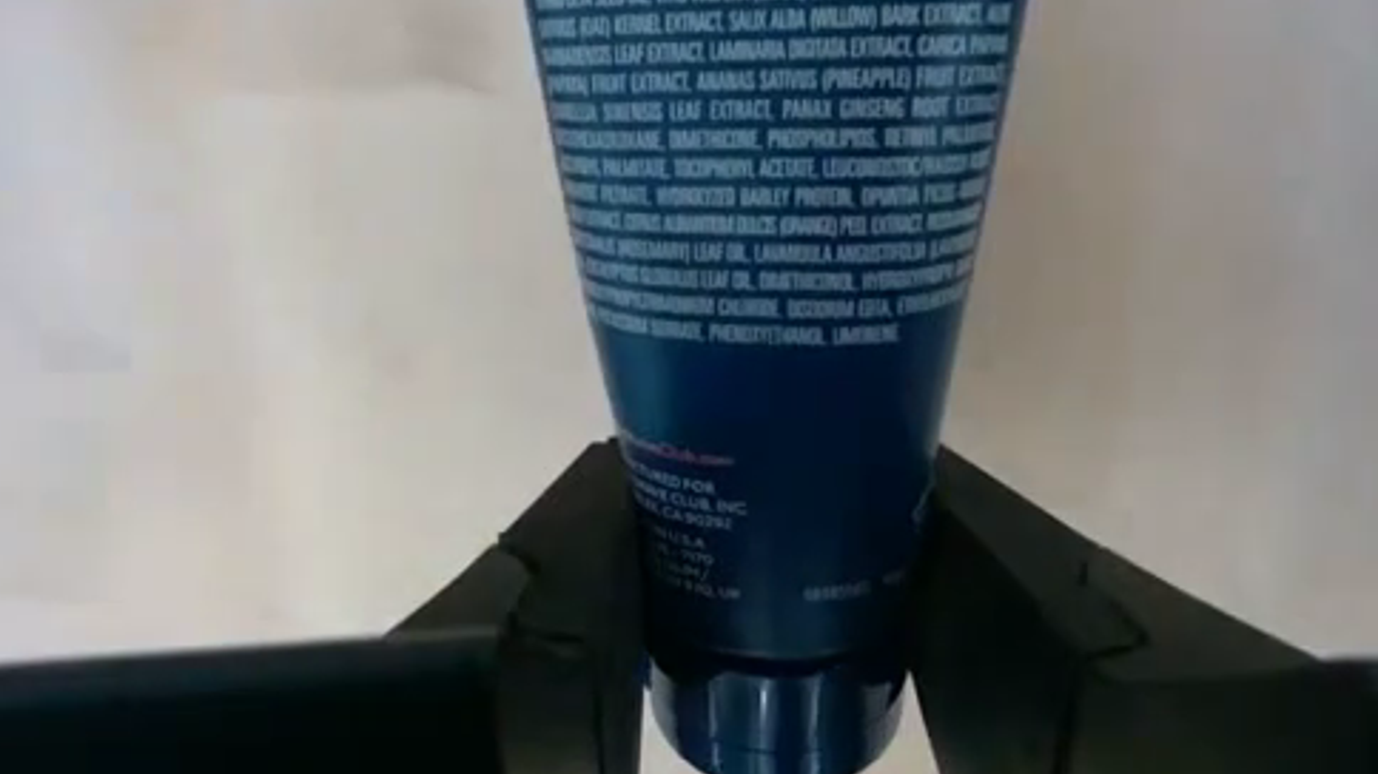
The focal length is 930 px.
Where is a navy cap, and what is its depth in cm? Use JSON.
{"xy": [781, 729], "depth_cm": 8.4}
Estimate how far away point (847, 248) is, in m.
0.067
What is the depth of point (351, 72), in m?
0.137
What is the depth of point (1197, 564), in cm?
12.3
